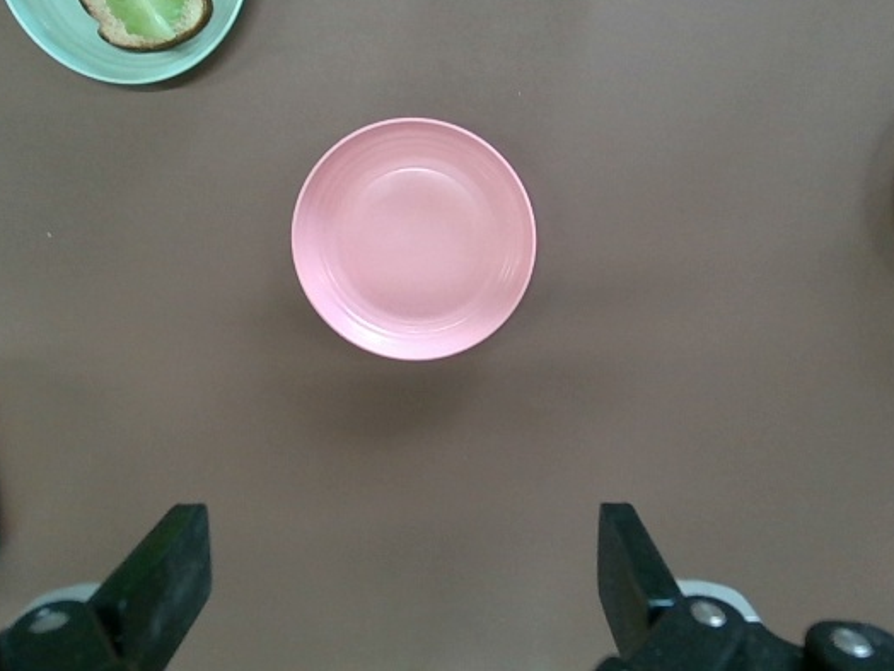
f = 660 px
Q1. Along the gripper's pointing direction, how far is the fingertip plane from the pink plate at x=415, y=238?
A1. about 15.7 inches

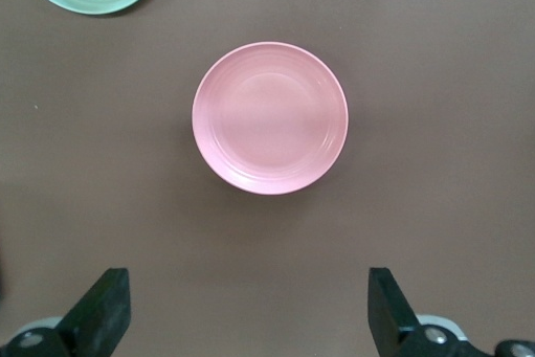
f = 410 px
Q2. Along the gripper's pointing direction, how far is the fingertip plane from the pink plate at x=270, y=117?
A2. about 14.9 inches

